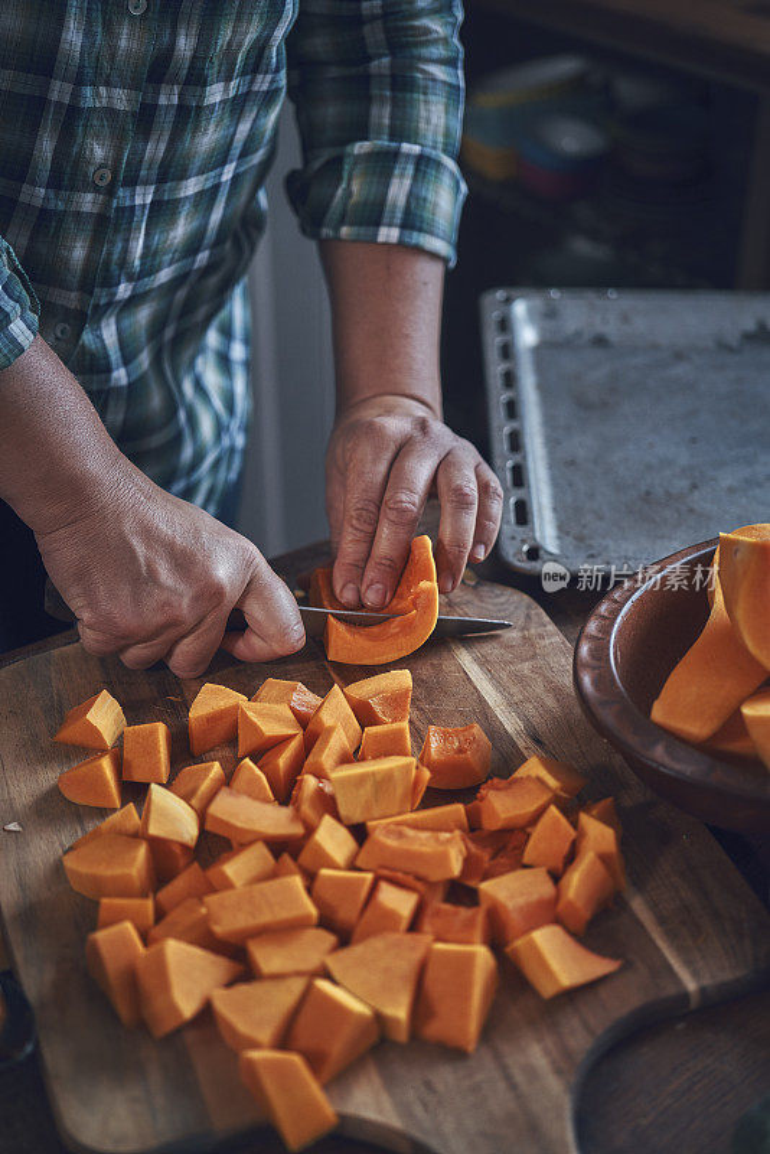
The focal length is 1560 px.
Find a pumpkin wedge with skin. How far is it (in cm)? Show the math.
Position in the image: (557, 961)
Edges: (506, 949), (613, 972)
Size in the image = sqrt((613 - 506)^2 + (972 - 949)^2) = 109 px
Real size: about 4.2 cm
Depth = focal length * real size / size in the image = 1560 * 4.2 / 109 = 60.1 cm
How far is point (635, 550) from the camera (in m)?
0.789
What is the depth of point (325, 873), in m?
0.615
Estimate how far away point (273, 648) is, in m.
0.741
